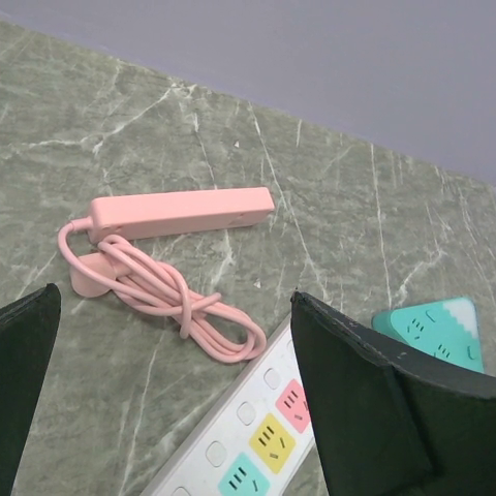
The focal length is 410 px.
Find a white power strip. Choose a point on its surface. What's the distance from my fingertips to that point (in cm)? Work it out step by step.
Where the fingertips would meet: pixel (173, 298), depth ≈ 14.9 cm
White power strip: pixel (251, 441), depth ≈ 32.0 cm
Ahead = object depth - fingertip depth = 32.0 - 14.9 = 17.1 cm
Right of the fingertips ≈ 5.5 cm
Down from the fingertips ≈ 13.4 cm
Distance = √(ahead² + right² + down²) = √(17.1² + 5.5² + 13.4²) = 22.4 cm
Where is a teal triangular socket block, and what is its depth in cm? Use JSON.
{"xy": [437, 328], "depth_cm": 46.7}
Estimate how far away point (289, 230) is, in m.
0.49
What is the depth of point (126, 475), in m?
0.30
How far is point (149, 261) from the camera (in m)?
0.33
